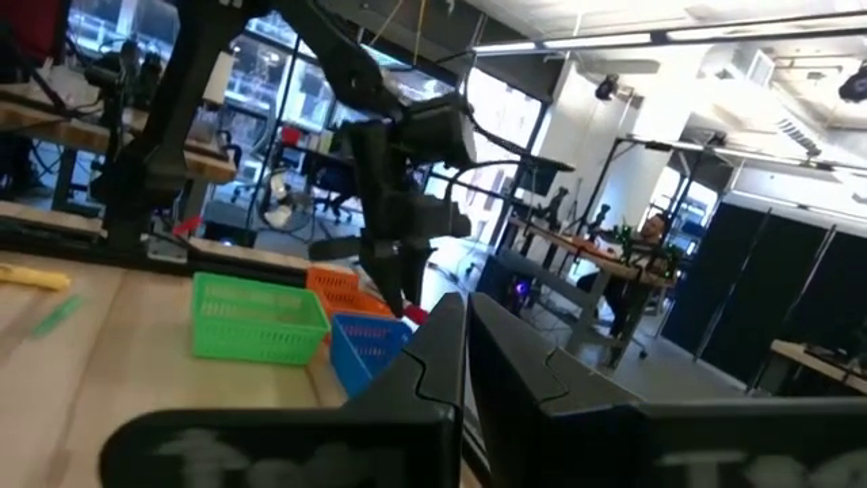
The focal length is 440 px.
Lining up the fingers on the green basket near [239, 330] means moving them 218 millimetres to the left and 202 millimetres down.
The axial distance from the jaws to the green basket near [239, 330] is 313 millimetres.
